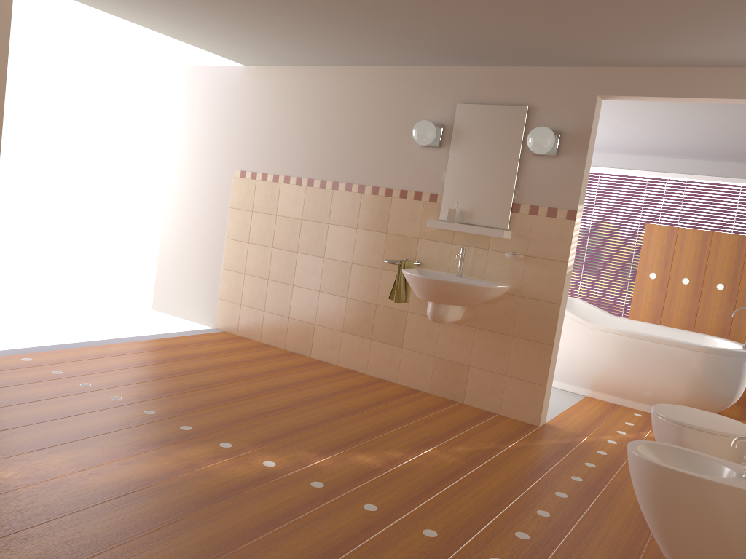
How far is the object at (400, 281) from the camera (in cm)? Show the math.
Edge pixels: (404, 259), (398, 302)
Real size ≈ 30.4 cm
Apparent size = sqrt((404 - 398)^2 + (302 - 259)^2) = 43 px
Focal length ≈ 650 px
Distance = focal length * real size / apparent size = 650 * 30.4 / 43 = 459.5 cm
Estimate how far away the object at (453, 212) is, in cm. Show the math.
Edge pixels: (456, 201), (453, 223)
Real size ≈ 14.5 cm
Apparent size = sqrt((456 - 453)^2 + (223 - 201)^2) = 22 px
Distance = focal length * real size / apparent size = 650 * 14.5 / 22 = 428.4 cm
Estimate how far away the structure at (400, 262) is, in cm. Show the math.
Edge pixels: (383, 261), (420, 263)
Real size ≈ 26.0 cm
Apparent size = sqrt((420 - 383)^2 + (263 - 261)^2) = 37 px
Distance = focal length * real size / apparent size = 650 * 26.0 / 37 = 456.8 cm
